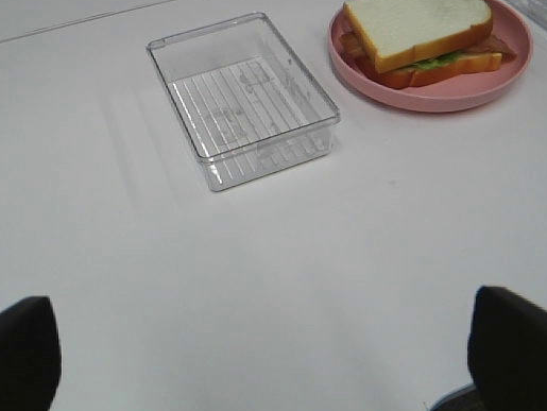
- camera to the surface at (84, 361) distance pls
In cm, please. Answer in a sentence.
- The distance from the camera to the surface at (84, 361) is 37.6 cm.
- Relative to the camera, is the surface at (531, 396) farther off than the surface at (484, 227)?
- no
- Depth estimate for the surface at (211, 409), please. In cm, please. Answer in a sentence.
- Seen from the camera, the surface at (211, 409) lies at a depth of 35.2 cm.
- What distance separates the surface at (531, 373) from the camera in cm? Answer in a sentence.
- The depth at the surface at (531, 373) is 10.0 cm.
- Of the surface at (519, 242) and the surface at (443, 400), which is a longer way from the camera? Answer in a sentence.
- In terms of distance to the camera, between the surface at (519, 242) and the surface at (443, 400) the larger belongs to the surface at (519, 242).
